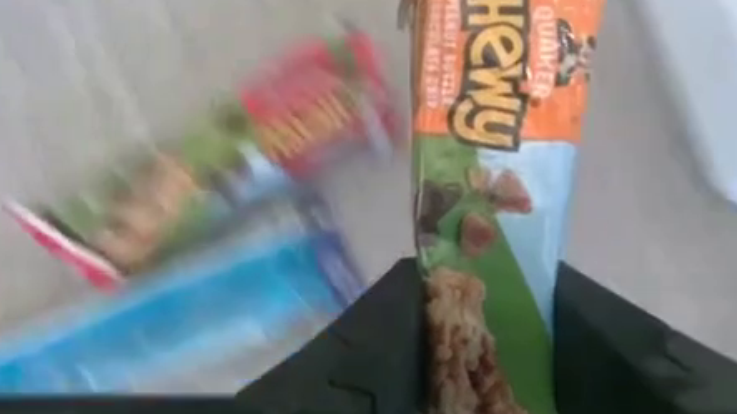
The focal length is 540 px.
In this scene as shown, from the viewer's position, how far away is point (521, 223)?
0.292ft

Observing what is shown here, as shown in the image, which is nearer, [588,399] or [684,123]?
[588,399]

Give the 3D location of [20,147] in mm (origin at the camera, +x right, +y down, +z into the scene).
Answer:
(-112, -19, 184)

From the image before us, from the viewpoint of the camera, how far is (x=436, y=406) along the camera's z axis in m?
0.092

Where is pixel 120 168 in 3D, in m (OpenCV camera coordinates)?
(-0.078, -0.012, 0.179)

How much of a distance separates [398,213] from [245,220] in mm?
46

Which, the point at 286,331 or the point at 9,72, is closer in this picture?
the point at 286,331

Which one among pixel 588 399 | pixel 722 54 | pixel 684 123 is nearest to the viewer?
pixel 588 399

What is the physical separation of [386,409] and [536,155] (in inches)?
1.88

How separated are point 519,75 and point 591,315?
42 millimetres

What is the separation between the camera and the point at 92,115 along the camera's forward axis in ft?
0.597

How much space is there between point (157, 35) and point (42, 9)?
3.9 cm

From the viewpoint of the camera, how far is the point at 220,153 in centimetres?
16.0

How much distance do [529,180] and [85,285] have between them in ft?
0.499

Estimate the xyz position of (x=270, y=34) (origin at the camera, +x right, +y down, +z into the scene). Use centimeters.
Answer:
(-3.1, -5.6, 17.6)

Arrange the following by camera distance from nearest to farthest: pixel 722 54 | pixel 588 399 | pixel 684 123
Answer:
1. pixel 588 399
2. pixel 722 54
3. pixel 684 123

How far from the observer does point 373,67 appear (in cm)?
16.1

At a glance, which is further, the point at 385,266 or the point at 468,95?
the point at 385,266

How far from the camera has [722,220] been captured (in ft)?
0.531

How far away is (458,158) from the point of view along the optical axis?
0.300 feet

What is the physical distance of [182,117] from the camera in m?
0.179

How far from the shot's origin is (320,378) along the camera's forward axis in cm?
6.1
